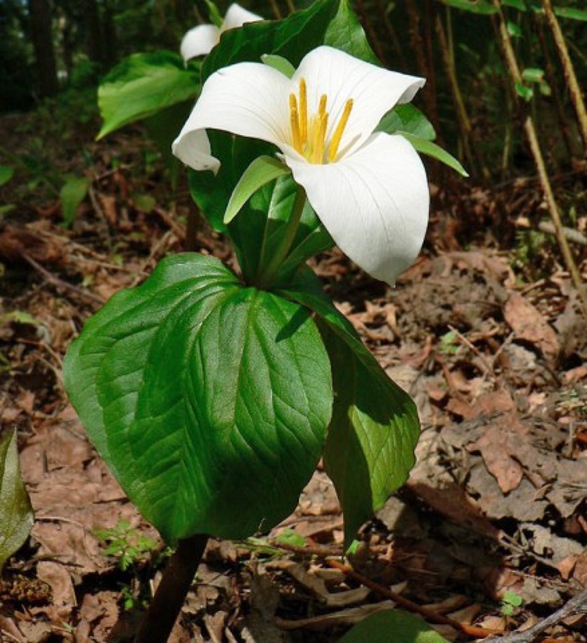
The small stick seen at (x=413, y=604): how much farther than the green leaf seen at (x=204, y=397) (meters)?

0.109

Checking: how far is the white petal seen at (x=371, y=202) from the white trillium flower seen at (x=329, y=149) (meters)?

0.061

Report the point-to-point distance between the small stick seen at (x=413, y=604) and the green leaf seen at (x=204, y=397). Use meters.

0.176

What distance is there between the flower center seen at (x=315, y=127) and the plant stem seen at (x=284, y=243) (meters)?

0.047

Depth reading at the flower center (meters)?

0.444

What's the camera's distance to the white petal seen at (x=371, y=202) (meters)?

0.392

